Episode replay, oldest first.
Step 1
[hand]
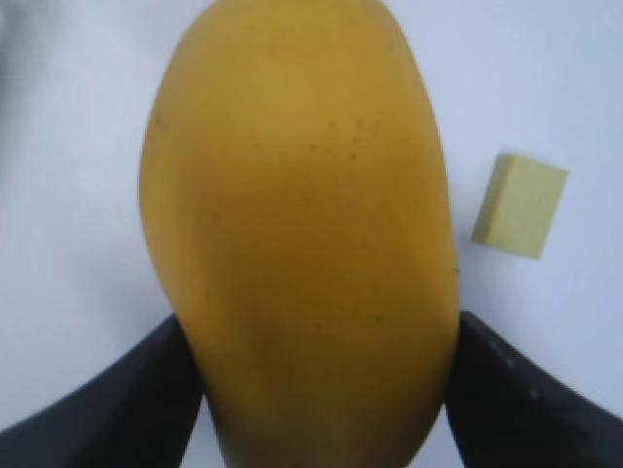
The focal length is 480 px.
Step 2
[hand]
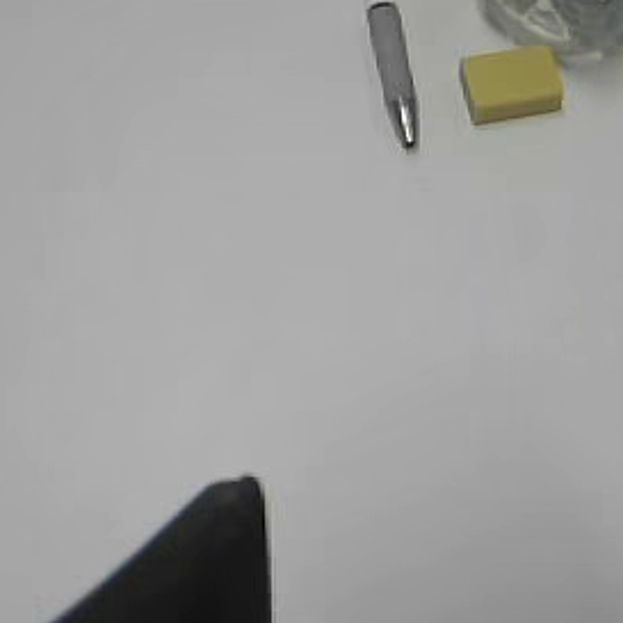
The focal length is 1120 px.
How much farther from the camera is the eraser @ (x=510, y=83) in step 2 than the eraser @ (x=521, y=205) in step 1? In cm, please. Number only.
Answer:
21.4
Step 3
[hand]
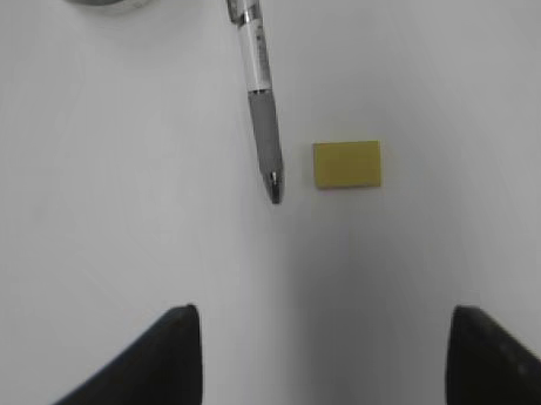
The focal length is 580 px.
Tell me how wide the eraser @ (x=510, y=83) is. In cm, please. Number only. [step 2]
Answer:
2.3
